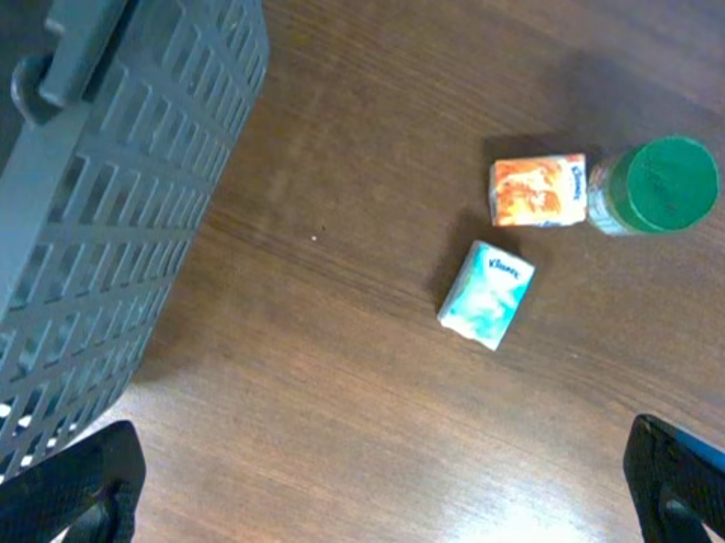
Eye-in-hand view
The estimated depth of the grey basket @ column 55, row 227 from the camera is 19.3cm.
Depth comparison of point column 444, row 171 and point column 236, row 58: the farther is point column 444, row 171.
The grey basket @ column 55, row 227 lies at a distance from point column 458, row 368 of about 31.9cm.
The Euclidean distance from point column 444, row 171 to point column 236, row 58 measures 18.9cm.
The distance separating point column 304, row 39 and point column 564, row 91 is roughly 22.5cm.
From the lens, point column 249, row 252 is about 42.1cm away.
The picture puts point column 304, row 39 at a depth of 41.4cm.
